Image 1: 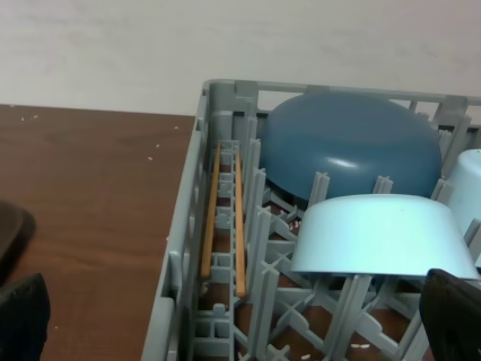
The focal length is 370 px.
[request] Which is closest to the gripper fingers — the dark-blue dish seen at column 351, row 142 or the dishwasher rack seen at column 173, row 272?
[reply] The dishwasher rack
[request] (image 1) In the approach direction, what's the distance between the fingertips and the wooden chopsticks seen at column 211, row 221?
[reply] 22.7 cm
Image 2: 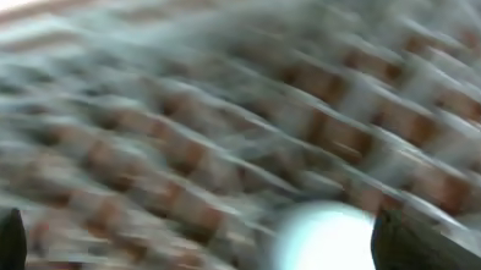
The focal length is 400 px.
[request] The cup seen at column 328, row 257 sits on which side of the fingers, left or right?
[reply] Right
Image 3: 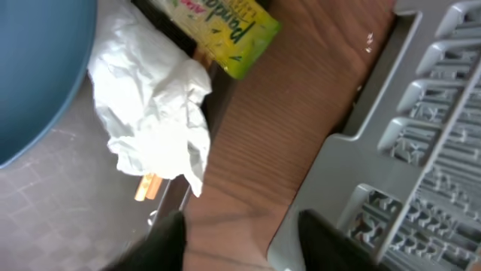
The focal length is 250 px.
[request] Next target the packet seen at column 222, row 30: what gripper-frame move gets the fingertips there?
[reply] Left 1.4 cm; up 6.4 cm; forward 11.3 cm
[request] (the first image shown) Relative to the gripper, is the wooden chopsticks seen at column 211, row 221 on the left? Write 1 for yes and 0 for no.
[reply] 1
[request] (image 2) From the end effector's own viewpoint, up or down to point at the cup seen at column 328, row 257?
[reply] Down
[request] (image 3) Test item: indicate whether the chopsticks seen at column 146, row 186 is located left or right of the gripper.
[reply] Left
